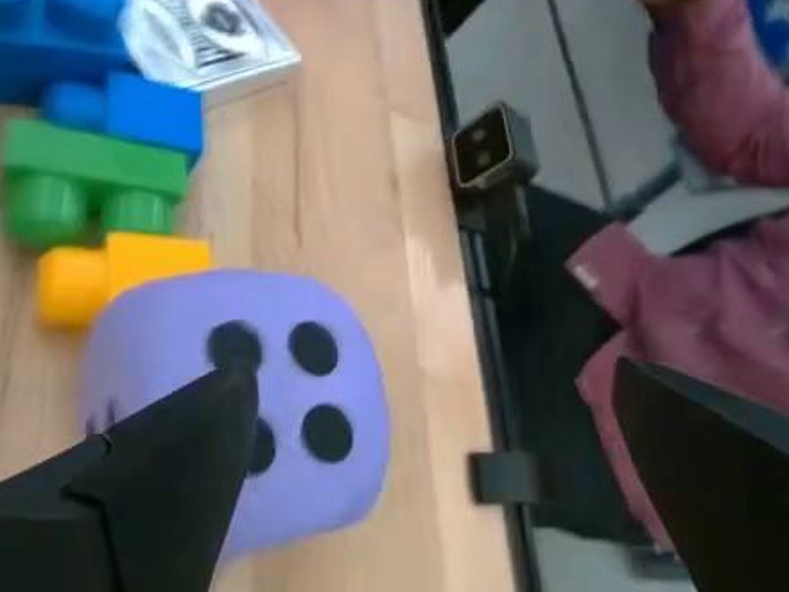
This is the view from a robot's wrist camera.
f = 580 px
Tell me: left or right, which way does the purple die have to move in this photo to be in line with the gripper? right
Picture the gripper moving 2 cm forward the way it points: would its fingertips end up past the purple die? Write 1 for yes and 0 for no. 0
